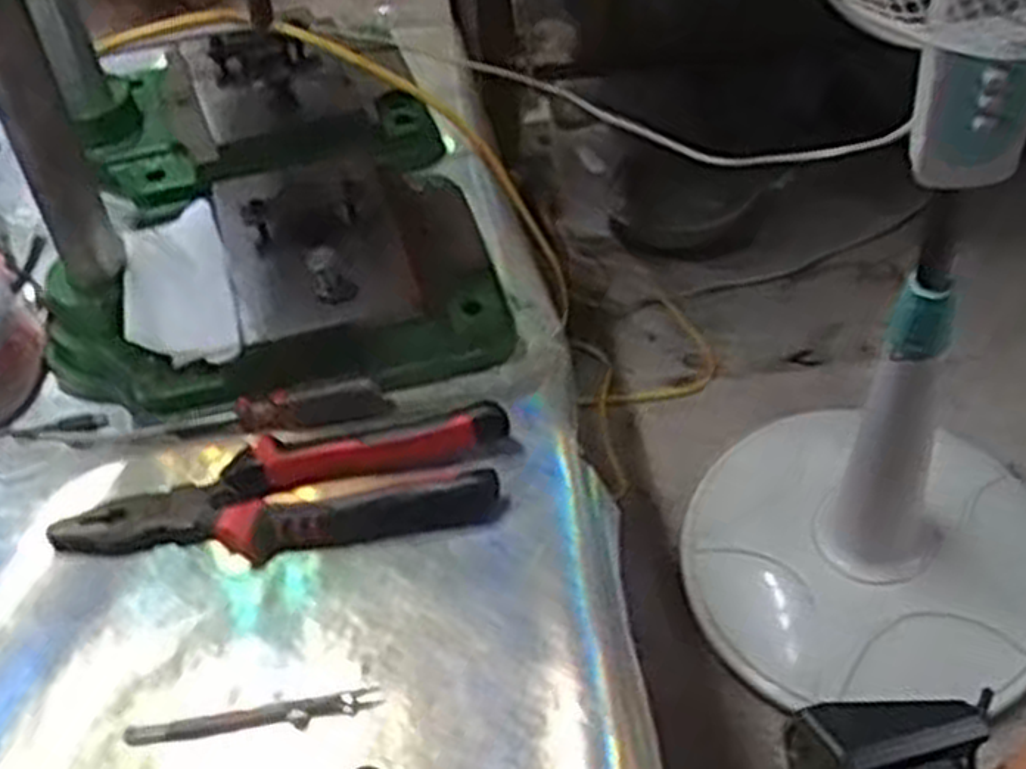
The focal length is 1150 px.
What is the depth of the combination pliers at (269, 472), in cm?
56.3
